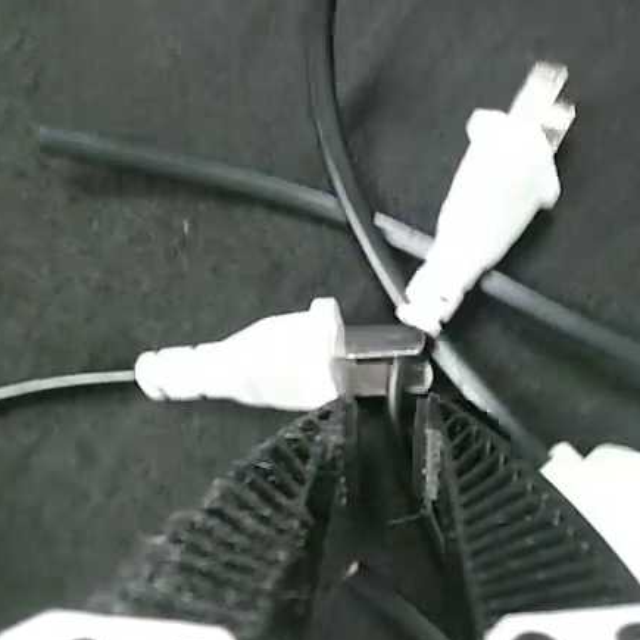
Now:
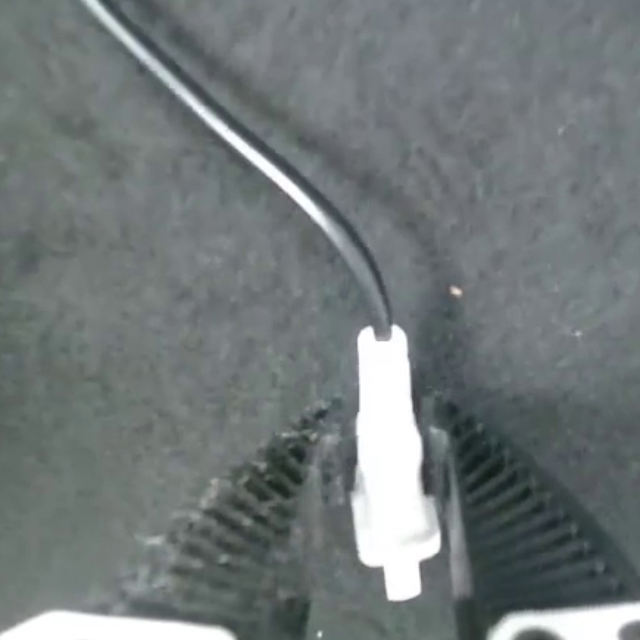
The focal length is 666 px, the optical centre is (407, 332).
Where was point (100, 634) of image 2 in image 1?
on the gripper
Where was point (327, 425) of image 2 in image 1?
moved
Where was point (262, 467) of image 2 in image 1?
on the gripper
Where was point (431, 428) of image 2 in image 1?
moved
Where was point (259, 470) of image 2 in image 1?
on the gripper
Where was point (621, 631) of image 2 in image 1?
on the gripper
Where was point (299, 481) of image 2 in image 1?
on the gripper
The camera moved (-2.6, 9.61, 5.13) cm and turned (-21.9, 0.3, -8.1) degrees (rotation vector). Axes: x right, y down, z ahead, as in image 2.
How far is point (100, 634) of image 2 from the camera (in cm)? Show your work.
In image 1: it moves with the camera, so can't triangulate
Estimated depth ≈ 7.5 cm
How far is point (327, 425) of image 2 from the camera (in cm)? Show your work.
In image 1: it moved, so can't triangulate
Estimated depth ≈ 11.9 cm
